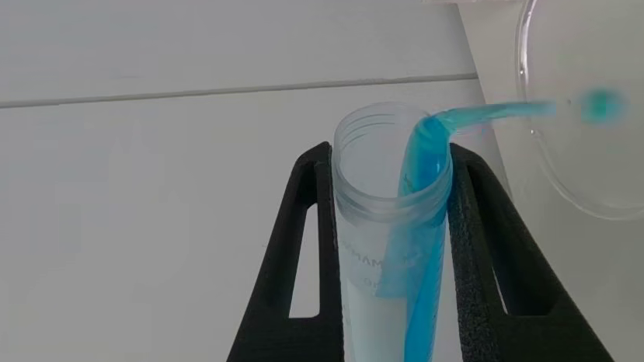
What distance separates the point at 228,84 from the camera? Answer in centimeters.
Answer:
42.8 cm.
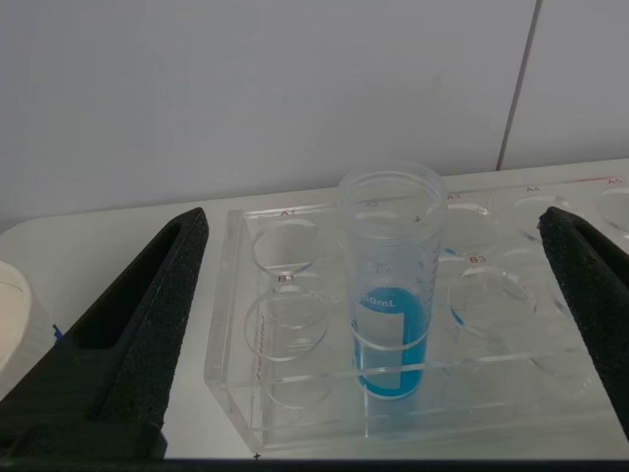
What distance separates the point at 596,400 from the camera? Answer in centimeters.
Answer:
19.4 cm.
